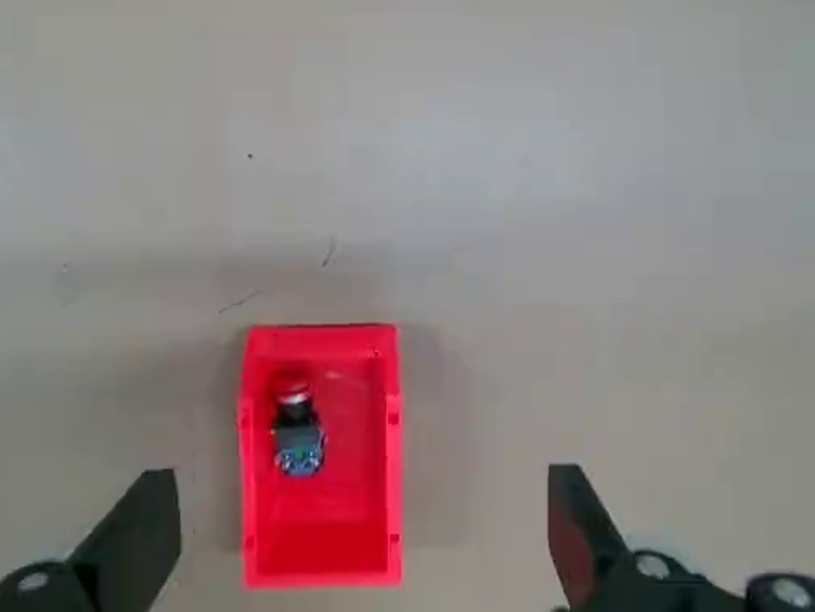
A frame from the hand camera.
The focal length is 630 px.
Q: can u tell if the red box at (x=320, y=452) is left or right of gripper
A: left
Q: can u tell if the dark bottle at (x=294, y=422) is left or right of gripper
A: left
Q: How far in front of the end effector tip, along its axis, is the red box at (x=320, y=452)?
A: ~31.7 centimeters
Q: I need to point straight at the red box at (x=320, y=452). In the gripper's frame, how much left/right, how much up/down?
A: left 5.7 centimeters / down 13.9 centimeters
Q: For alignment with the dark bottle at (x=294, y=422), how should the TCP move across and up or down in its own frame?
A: left 7.5 centimeters / down 11.3 centimeters
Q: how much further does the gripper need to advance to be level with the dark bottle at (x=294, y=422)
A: ~31.1 centimeters
